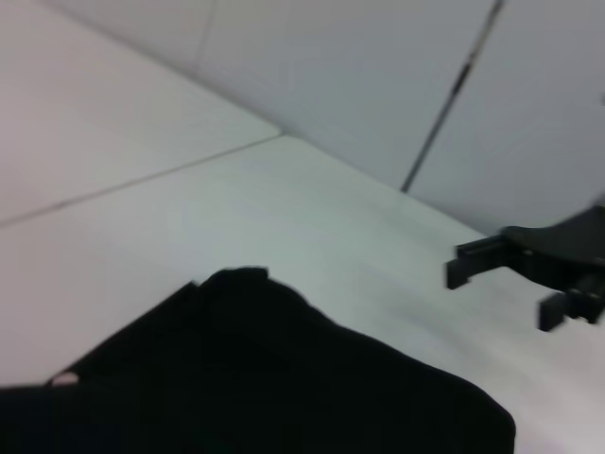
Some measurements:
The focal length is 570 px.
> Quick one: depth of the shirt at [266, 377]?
15.1in
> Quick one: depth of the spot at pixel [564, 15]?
27.7in
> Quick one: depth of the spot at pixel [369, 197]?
30.8in
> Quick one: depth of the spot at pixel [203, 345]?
15.2in
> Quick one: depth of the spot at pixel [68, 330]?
14.2in
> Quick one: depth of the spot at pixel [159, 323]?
15.4in
